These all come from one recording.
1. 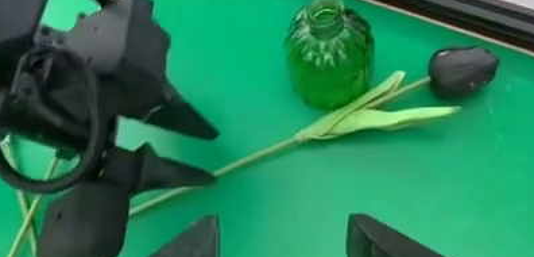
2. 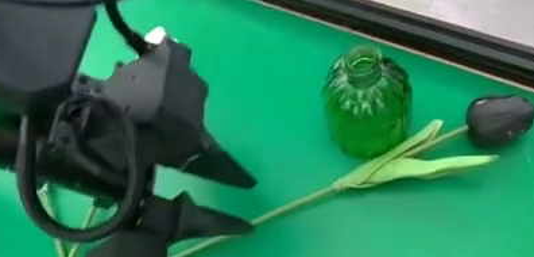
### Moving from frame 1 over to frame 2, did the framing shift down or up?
Up.

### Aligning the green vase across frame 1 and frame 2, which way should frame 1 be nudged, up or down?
Down.

